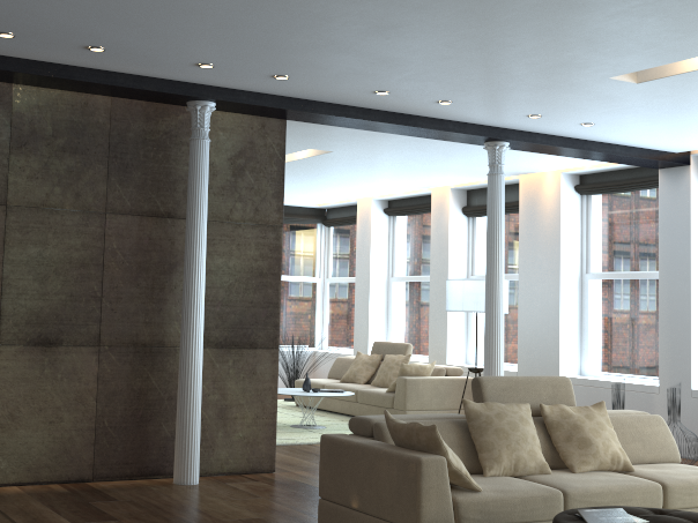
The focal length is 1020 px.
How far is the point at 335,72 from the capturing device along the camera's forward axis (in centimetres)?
717

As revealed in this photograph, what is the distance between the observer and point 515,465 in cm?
620

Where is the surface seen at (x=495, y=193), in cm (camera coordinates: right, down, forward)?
(131, -62, 933)

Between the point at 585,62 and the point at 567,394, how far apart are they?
2174 mm

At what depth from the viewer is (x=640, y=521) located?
5.03 metres

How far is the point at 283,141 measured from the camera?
8.49 meters

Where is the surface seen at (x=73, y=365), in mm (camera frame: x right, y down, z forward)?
(-2035, 770, 7479)

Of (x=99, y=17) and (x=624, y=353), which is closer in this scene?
(x=99, y=17)

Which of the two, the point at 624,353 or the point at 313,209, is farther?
the point at 313,209

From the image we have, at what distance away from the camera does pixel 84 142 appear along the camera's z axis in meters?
7.56

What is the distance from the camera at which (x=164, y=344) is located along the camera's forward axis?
25.8 ft

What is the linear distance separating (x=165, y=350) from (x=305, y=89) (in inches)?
89.7

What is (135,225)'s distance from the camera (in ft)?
25.5

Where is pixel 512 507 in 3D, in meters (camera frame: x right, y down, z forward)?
(0.87, 1.32, 5.67)

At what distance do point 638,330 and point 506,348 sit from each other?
2.12 metres

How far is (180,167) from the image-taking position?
7.98 meters

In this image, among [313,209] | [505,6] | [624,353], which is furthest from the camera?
[313,209]

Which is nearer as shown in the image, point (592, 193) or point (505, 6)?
point (505, 6)

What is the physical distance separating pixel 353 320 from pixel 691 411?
21.9 ft

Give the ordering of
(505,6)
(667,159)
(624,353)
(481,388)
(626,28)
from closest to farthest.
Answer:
(505,6) < (626,28) < (481,388) < (667,159) < (624,353)

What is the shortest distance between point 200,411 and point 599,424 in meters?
2.89

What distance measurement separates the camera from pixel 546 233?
12.2m

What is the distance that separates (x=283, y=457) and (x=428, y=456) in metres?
4.01
